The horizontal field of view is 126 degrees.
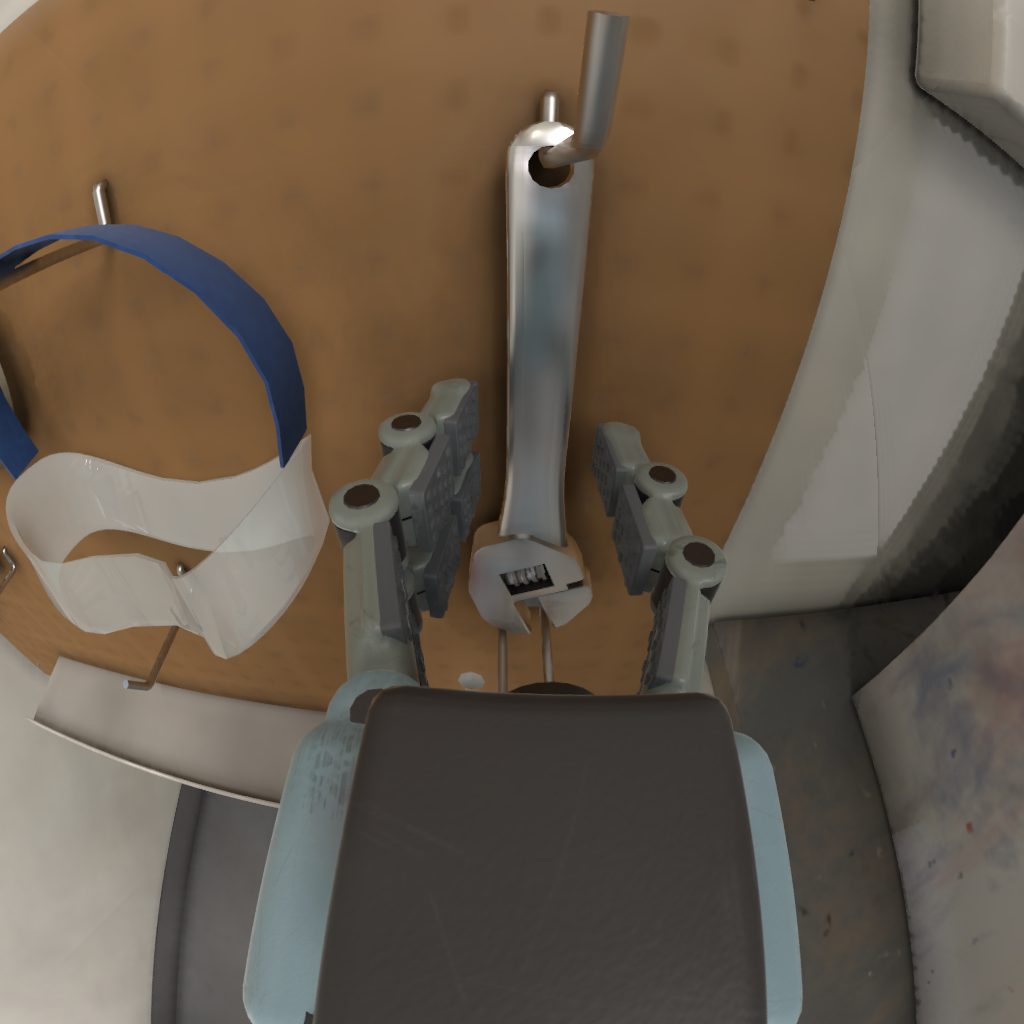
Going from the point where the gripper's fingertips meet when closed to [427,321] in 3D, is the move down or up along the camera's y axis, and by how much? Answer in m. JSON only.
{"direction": "up", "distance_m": 0.045}

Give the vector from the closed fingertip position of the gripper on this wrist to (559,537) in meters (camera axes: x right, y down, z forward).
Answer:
(0.011, 0.027, 0.038)

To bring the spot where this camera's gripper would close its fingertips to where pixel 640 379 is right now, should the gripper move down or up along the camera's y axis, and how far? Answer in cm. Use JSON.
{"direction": "up", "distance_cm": 3.0}

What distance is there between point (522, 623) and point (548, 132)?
196mm

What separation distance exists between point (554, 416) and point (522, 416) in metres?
0.010

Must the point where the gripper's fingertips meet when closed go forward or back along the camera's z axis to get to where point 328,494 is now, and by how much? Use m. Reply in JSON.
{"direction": "forward", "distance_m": 0.049}

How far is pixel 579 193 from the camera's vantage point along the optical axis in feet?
0.326

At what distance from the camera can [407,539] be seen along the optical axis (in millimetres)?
106

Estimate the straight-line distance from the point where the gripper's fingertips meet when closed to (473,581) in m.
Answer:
0.073

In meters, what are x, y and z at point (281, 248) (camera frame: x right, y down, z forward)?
(-0.073, -0.084, 0.119)

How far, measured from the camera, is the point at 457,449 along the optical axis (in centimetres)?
12.3

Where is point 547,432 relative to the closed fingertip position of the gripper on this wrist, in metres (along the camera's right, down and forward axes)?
(0.004, -0.009, 0.005)

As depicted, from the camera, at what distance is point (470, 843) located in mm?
26

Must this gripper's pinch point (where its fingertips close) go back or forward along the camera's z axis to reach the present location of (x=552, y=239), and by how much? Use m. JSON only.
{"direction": "back", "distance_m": 0.037}

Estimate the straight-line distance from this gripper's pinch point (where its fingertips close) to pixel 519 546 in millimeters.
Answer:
48

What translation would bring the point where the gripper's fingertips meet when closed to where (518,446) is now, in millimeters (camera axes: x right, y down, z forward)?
(-6, -4, 9)

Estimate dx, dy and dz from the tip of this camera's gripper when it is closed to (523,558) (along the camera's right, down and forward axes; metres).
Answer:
(-0.003, 0.036, 0.041)

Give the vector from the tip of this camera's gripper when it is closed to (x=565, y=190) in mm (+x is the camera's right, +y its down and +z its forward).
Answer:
(6, -65, -46)

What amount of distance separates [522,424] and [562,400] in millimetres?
15

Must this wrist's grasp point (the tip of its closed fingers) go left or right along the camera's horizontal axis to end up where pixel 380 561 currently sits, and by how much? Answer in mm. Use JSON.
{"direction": "left", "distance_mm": 31}
